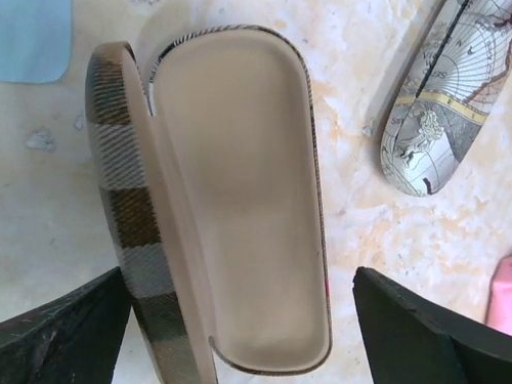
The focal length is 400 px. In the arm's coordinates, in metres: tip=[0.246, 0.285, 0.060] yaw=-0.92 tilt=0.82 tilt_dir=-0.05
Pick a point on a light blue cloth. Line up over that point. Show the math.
Light blue cloth: at (0, 25)
Going straight down, the gripper lands at: (203, 249)
Gap right in the picture ≈ -0.064 m
Gap up in the picture ≈ 0.084 m
Picture right, in the arm's axes = (cos(yaw), sin(yaw)) = (cos(-0.92), sin(-0.92)) = (0.606, -0.796)
Picture up, in the arm's axes = (-sin(yaw), cos(yaw)) = (0.796, 0.606)
Move = gap right * picture right + gap up * picture up = -0.064 * (0.606, -0.796) + 0.084 * (0.796, 0.606) = (0.028, 0.102) m
Target = tip + move = (0.246, 0.285) + (0.028, 0.102) = (0.274, 0.387) m
Distance to move = sqrt(0.028^2 + 0.102^2) = 0.106 m
Lined up before moving (within 0.02 m)? 0.106 >= 0.02, so no
